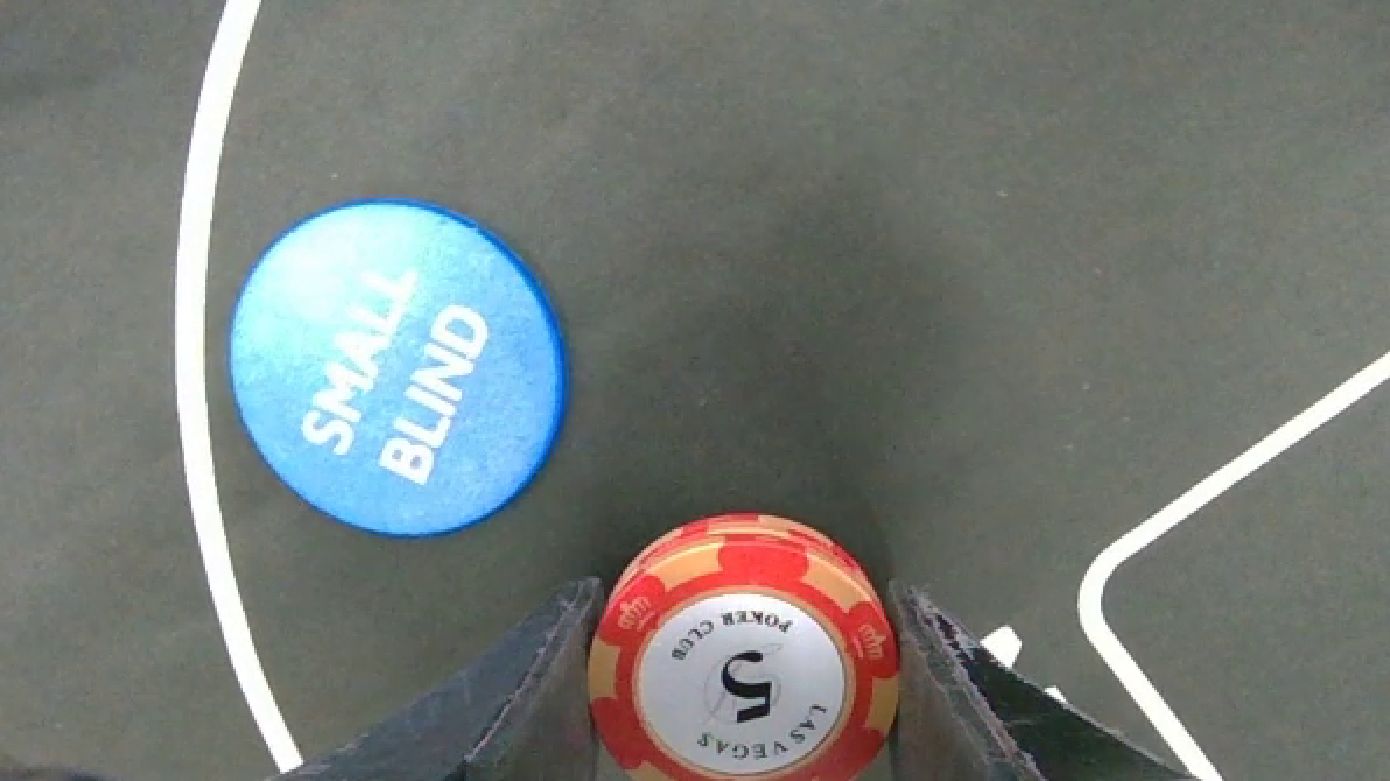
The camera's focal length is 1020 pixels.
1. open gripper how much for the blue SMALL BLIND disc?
0.05 m.
